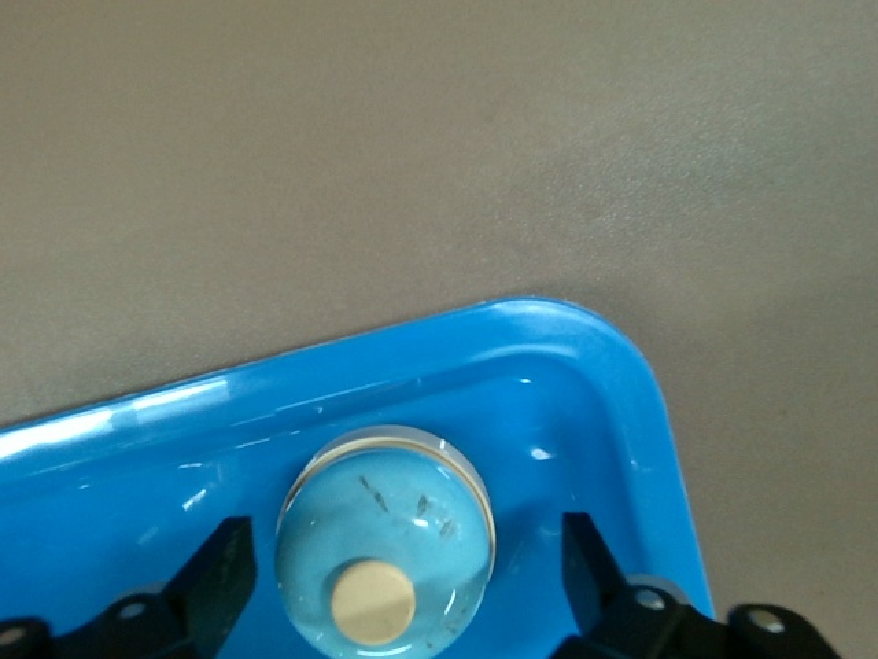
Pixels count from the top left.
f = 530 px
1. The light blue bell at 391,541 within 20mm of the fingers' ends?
no
